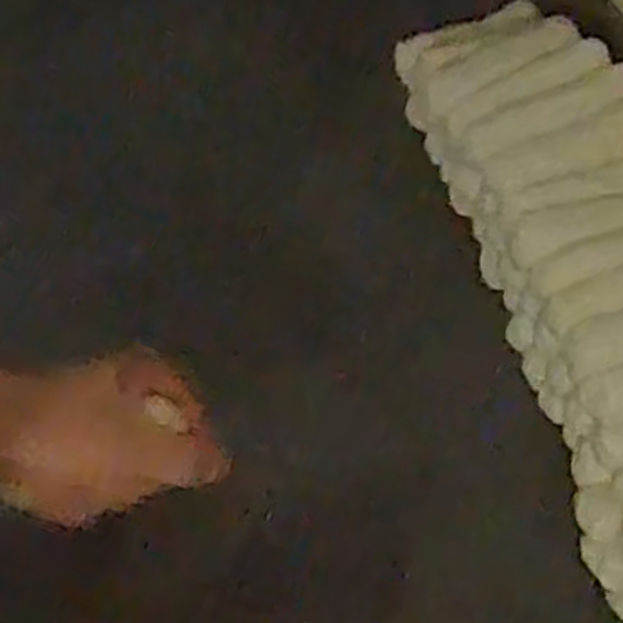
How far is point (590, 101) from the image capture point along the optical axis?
0.61 m

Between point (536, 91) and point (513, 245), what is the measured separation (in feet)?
0.38

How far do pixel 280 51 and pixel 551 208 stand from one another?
12.57 inches

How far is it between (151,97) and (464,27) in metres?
0.24

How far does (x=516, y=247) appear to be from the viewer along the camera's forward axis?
0.58 metres

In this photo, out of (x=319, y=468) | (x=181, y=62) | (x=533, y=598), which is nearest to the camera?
(x=533, y=598)

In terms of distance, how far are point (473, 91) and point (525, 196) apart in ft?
0.32

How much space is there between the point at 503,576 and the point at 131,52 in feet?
1.54

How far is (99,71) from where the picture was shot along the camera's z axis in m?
0.76

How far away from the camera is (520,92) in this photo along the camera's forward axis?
63.2cm

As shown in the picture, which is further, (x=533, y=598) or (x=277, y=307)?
(x=277, y=307)

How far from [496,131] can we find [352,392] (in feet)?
0.72

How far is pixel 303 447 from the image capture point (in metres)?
0.70

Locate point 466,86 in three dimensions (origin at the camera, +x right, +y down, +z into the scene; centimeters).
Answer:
(10.3, -15.0, 65.2)

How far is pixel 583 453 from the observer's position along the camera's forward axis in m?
0.56

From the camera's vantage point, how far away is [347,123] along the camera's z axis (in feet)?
2.62

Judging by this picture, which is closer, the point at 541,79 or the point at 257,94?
the point at 541,79

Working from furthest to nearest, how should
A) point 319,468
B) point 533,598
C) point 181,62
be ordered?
point 181,62, point 319,468, point 533,598

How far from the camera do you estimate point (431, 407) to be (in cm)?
70.0

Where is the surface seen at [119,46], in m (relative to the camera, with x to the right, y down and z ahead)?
(-0.144, -0.201, 0.768)

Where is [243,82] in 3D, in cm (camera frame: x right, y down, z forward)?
(-5.3, -18.2, 79.6)

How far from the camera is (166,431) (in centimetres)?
48.3

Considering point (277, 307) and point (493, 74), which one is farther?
point (277, 307)
